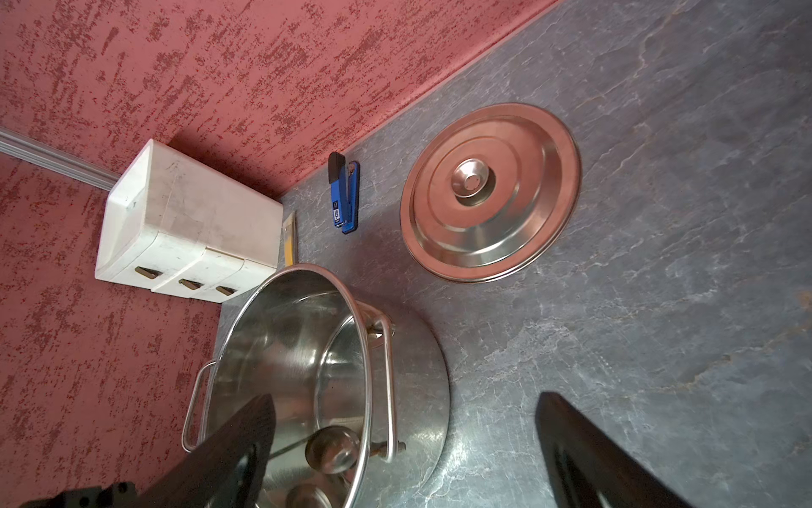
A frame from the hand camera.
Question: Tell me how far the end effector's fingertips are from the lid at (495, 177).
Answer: 350 millimetres

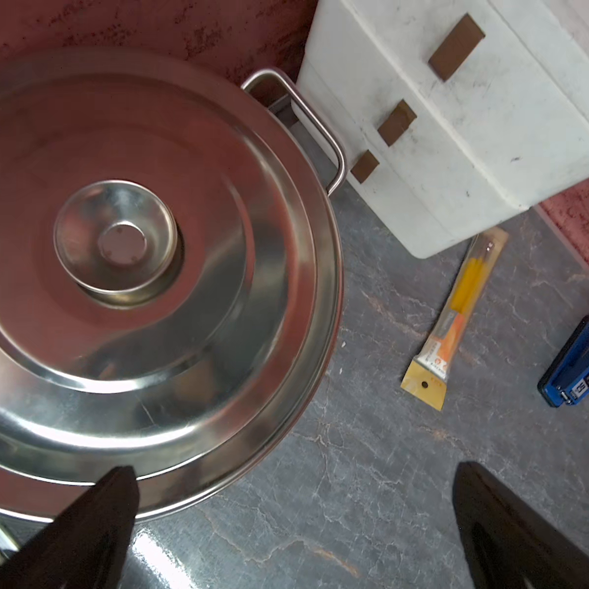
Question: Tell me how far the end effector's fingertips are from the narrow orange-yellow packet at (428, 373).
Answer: 347 millimetres

